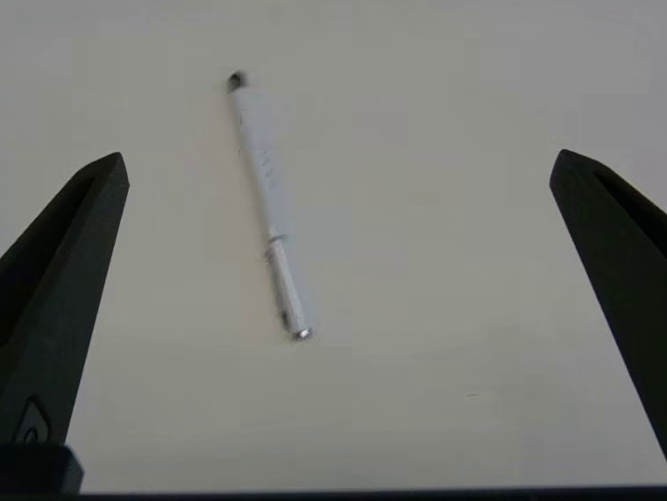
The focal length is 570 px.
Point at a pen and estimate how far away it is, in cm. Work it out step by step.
Location: (251, 126)
Edges: (239, 72), (299, 338)
Size in pixels = sqrt((299 - 239)^2 + (338 - 72)^2) = 273 px
Real size ≈ 14.4 cm
Distance from the camera = focal length * real size / size in pixels = 570 * 14.4 / 273 = 30.1 cm
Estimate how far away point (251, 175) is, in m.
0.292
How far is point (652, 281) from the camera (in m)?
0.087
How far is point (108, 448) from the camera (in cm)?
24.4
